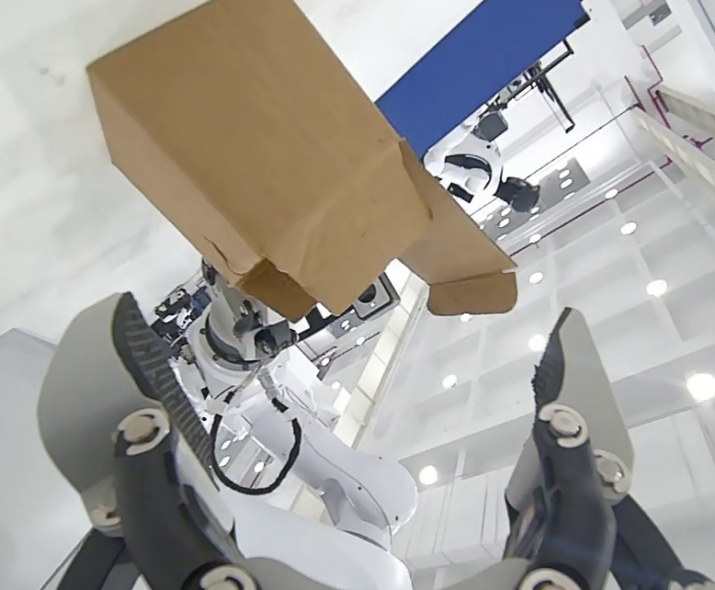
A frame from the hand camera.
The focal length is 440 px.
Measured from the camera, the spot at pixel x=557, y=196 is 834.8 centimeters away.
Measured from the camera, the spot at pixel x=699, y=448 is 458.9 centimeters away.
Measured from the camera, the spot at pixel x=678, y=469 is 461.4 centimeters away.
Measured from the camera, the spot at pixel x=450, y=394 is 750.4 centimeters away.
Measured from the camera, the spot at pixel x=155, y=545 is 6.7 centimeters away.
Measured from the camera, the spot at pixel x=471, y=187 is 243.5 centimeters away.
